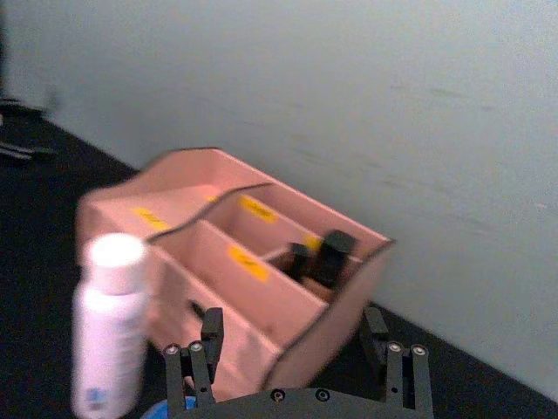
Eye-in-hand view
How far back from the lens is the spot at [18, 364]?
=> 0.282 m
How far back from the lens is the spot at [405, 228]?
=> 0.449 m
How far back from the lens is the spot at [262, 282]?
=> 0.317 m
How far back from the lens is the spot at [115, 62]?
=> 0.660 m
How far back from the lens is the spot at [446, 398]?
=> 0.363 m
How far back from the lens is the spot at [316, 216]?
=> 0.402 m
